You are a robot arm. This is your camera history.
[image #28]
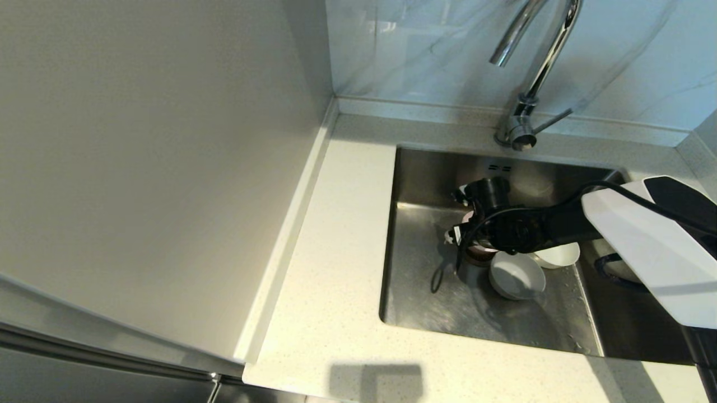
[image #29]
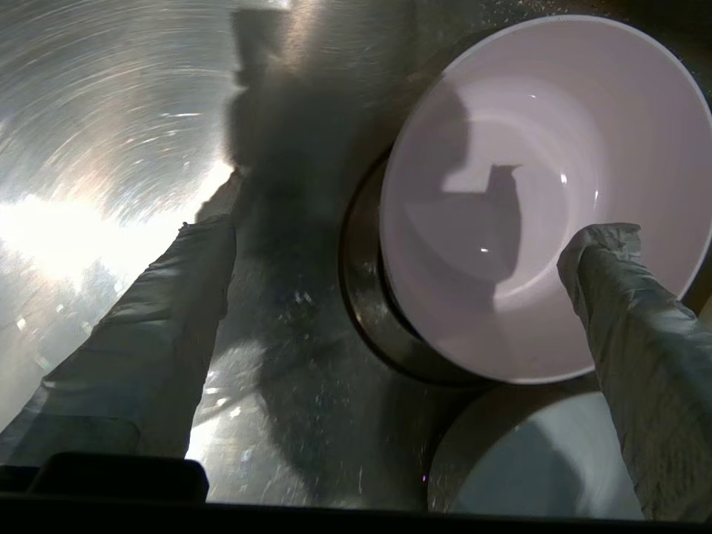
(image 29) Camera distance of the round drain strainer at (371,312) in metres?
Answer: around 0.200 meters
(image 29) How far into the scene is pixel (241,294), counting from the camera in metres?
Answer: around 0.186 meters
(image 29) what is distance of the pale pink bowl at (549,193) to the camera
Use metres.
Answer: around 0.205 meters
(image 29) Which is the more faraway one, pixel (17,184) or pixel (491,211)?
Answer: pixel (491,211)
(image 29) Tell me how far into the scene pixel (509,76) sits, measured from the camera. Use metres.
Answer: around 0.184 meters
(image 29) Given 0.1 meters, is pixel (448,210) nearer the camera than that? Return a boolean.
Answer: false
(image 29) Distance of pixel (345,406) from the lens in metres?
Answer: around 0.203 meters
